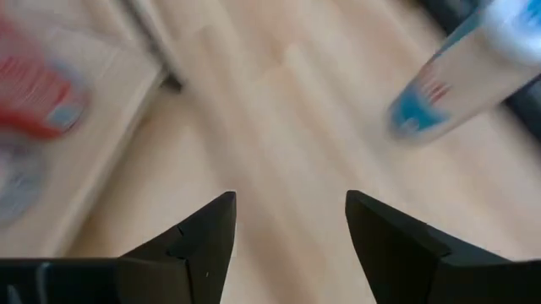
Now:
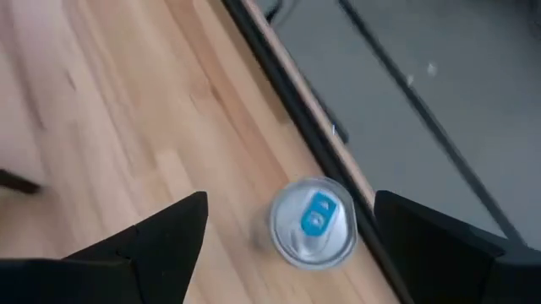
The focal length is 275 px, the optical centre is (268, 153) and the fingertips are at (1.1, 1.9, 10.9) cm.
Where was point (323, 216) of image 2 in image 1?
out of view
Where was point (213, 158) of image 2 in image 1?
[340, 47]
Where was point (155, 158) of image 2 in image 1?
[283, 53]
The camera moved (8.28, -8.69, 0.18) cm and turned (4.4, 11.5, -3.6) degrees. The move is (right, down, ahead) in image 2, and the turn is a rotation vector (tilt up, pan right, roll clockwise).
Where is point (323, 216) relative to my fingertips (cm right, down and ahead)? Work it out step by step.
In image 1: out of view, so can't triangulate
Depth by eye ≈ 16.1 cm
Right of the camera = (x - centre x) × depth / focal length = (323 - 268) × 16.1 / 275 = 3.2 cm
Down from the camera = (y - centre y) × depth / focal length = (216 - 153) × 16.1 / 275 = 3.7 cm
Offset = (right, down, depth) - fingertips = (3.2, 3.7, 16.1) - (1.1, 1.9, 10.9) = (2.1, 1.8, 5.2) cm
Between the fingers? no
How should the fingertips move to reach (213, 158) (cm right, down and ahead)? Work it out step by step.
In image 1: (340, 47)
Lens distortion: small
With the camera's turn undone = (340, 47) rotated by (-4.4, -11.5, 3.6) degrees = (288, 76)
Shift in y = 76 - 158 = -82 px
Pixels from centre = 76 - 153 = -77 px
Depth = (focal length × move down - pixels from centre × move ahead) / shift = (275 × (-8.69) - (-77) × 0.18) / (-82) = (-2389.75 - (-13.86)) / (-82) = -2375.89 / (-82) = 29.0 cm
Right of the camera = (x - centre x) × depth / focal length = (213 - 268) × 29.0 / 275 = -5.8 cm
Down from the camera = (y - centre y) × depth / focal length = (158 - 153) × 29.0 / 275 = 0.5 cm
Offset = (right, down, depth) - fingertips = (-5.8, 0.5, 29.0) - (1.1, 1.9, 10.9) = (-6.9, -1.4, 18.1) cm
Between the fingers? no
